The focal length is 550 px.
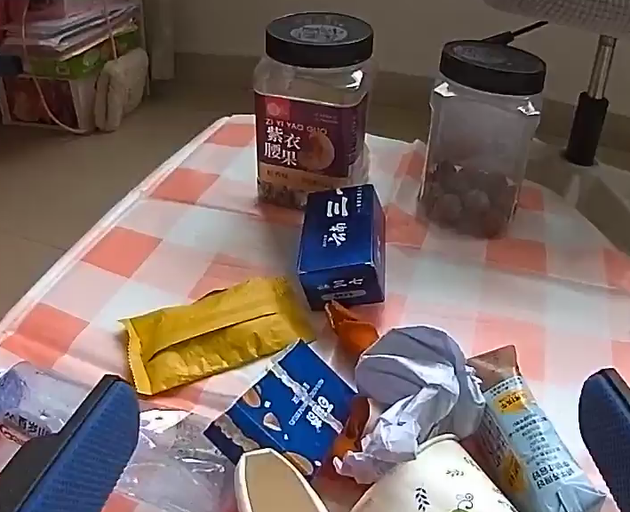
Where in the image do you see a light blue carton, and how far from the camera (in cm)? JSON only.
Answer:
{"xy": [540, 459], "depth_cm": 24.9}

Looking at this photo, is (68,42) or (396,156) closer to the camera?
(396,156)

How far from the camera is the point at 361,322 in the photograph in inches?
14.70

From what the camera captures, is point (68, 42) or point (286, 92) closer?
point (286, 92)

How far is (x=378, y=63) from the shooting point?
131.7 centimetres

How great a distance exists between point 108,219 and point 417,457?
0.377 metres

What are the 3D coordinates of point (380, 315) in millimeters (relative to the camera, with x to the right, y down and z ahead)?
(49, 45, 410)

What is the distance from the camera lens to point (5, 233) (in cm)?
93.7

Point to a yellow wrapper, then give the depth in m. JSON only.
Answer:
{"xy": [216, 334], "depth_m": 0.375}

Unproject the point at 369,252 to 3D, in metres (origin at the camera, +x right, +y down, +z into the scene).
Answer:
(0.039, -0.003, 0.392)

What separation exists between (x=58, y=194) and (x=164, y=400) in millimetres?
852

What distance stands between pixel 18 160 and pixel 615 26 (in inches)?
48.64

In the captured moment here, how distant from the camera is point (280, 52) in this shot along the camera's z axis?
1.403 feet

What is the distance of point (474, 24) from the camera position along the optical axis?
119.1 centimetres

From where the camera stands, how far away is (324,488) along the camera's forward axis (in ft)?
0.978

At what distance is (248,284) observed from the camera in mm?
408

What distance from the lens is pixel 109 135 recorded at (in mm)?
1243

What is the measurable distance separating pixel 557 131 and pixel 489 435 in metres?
1.196

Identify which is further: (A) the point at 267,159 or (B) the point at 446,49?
(A) the point at 267,159
